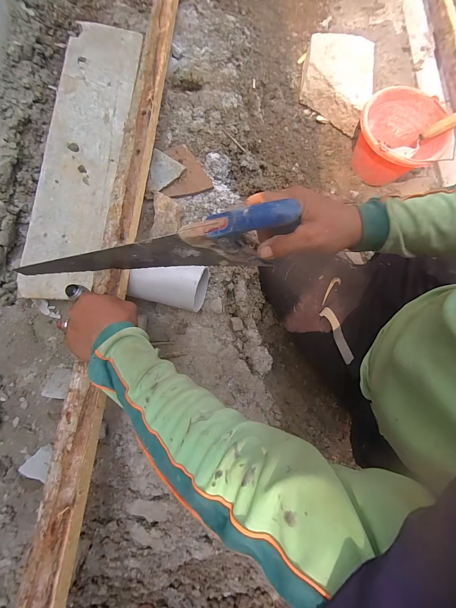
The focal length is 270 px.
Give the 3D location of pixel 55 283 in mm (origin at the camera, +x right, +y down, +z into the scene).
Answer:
(-339, -41, 525)

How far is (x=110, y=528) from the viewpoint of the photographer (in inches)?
19.55

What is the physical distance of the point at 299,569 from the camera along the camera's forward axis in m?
0.166

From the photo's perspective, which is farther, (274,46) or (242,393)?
(274,46)

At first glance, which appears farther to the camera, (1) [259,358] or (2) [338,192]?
(2) [338,192]

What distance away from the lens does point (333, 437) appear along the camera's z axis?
662 millimetres

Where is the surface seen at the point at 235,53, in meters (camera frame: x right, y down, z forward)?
(0.020, -0.640, 0.685)

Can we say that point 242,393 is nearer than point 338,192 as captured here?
Yes

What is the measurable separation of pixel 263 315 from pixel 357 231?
15.27 inches

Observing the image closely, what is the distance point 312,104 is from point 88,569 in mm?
1314

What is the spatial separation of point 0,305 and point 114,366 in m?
0.381

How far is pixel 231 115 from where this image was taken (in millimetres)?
650

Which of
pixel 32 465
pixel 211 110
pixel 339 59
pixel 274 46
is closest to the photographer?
pixel 32 465

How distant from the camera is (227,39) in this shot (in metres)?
0.698

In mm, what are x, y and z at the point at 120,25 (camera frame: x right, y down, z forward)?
(-274, -708, 682)

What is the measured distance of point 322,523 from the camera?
0.562 ft

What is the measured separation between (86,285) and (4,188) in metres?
0.281

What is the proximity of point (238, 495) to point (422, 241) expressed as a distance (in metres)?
0.335

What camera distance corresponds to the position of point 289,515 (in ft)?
0.601

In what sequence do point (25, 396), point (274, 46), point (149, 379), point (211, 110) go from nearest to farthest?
point (149, 379) → point (25, 396) → point (211, 110) → point (274, 46)

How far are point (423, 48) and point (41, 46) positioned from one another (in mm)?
1209

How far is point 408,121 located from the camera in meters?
0.800

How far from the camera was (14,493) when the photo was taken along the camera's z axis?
1.640 feet
